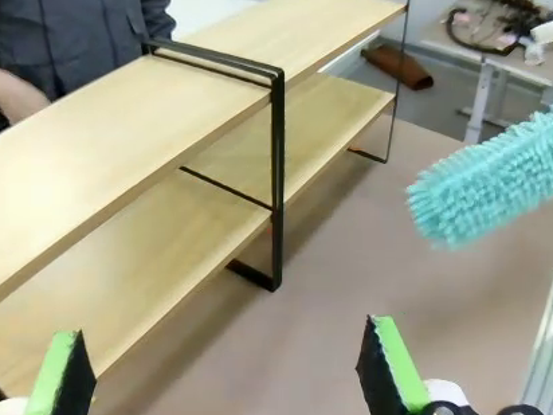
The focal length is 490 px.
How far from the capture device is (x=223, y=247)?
586 millimetres

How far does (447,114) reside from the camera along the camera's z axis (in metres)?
2.789

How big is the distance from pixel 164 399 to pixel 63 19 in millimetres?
682

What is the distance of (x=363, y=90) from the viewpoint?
90.6 cm

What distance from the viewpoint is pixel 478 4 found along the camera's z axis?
86.47 inches

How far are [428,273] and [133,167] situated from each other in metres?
0.542

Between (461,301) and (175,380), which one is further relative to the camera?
(461,301)

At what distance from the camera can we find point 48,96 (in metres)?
0.853

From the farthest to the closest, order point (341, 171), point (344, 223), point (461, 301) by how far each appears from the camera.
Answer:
1. point (341, 171)
2. point (344, 223)
3. point (461, 301)

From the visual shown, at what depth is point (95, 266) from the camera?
0.557 metres

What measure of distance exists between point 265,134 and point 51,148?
1.334ft

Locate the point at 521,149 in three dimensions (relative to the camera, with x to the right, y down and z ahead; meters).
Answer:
(0.299, -0.070, 0.539)

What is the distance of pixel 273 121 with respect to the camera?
542mm

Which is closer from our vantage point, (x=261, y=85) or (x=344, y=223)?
(x=261, y=85)

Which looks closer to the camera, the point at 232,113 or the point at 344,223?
the point at 232,113

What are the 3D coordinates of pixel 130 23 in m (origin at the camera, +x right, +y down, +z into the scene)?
(-0.289, -0.376, 0.910)

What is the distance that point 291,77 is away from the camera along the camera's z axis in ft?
1.800

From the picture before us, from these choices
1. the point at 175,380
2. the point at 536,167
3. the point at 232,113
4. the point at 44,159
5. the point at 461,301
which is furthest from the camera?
the point at 461,301

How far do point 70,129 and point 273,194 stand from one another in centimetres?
26.4

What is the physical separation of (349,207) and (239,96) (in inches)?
17.43

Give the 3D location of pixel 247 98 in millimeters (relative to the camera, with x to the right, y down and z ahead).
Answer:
(-29, -113, 498)

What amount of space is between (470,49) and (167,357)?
1645mm

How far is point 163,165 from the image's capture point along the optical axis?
411 mm
